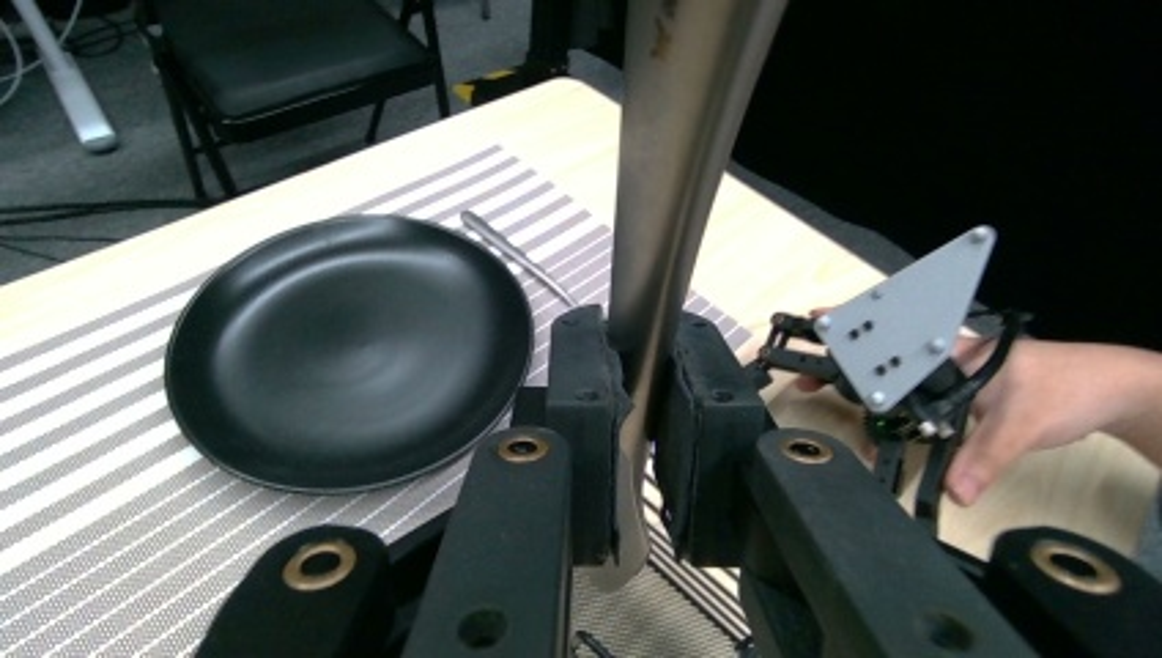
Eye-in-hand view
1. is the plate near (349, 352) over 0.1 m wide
Yes
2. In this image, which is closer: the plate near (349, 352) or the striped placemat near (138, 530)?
The striped placemat
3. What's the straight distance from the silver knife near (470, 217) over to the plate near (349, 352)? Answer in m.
0.151 m
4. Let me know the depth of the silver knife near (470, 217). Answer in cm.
46.7 cm
